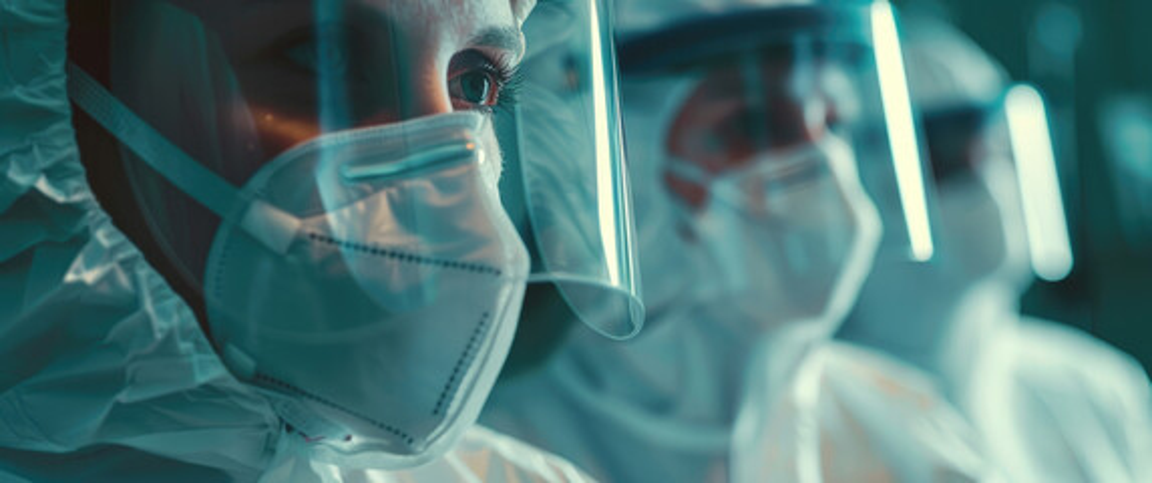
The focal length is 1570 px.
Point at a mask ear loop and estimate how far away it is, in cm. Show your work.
Location: (179, 164)
Edges: (69, 83), (290, 244)
Size in pixels = √((290 − 69)² + (244 − 83)²) = 273 px
True size ≈ 9.8 cm
Depth = focal length × true size / size in pixels = 1570 × 9.8 / 273 = 56.4 cm
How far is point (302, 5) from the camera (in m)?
0.561
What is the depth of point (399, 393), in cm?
57.8
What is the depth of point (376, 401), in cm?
57.6
